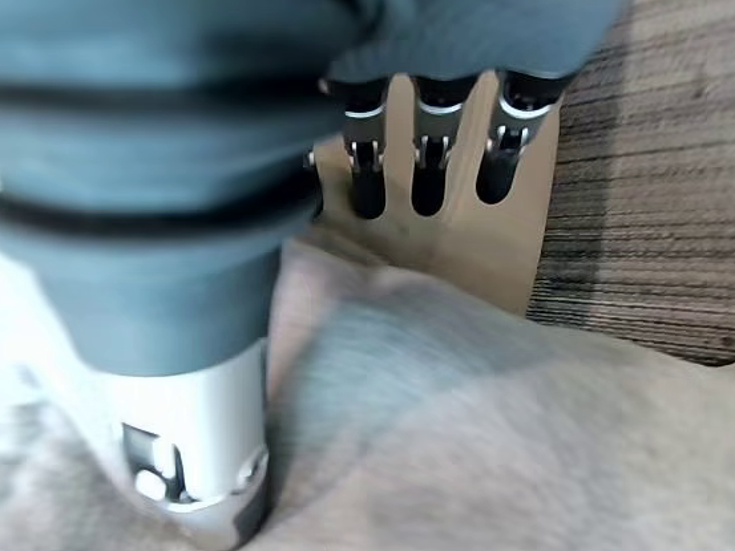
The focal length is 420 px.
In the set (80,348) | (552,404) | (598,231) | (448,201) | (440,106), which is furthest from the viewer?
(598,231)

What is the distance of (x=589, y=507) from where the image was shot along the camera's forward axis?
73 millimetres

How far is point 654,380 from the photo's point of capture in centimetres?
8.7

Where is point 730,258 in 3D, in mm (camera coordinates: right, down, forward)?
(308, -14, 371)

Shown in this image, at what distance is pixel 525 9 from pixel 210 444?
0.082 m

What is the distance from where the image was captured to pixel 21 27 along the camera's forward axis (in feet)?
0.123

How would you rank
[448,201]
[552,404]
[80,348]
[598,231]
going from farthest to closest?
1. [598,231]
2. [448,201]
3. [552,404]
4. [80,348]

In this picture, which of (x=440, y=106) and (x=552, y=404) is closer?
(x=552, y=404)

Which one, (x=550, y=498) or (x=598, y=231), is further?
(x=598, y=231)

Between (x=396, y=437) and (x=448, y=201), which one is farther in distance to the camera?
(x=448, y=201)

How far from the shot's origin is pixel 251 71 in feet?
0.144

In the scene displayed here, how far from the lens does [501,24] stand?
2.57 inches

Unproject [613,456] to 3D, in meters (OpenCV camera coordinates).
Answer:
(0.044, 0.033, 0.076)

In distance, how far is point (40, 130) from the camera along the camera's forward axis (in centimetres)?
4.1

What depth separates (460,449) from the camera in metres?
0.083

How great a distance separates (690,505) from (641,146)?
17.77 inches

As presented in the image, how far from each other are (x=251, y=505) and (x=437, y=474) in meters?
0.035

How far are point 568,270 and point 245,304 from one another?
44.1 centimetres

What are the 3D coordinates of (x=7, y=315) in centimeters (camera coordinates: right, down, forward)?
(-9.1, 1.0, 10.2)

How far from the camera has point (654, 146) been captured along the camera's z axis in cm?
42.5

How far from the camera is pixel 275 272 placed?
0.213 ft

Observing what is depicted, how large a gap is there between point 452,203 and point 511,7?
0.334 ft

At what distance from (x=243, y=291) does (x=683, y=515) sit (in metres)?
0.081
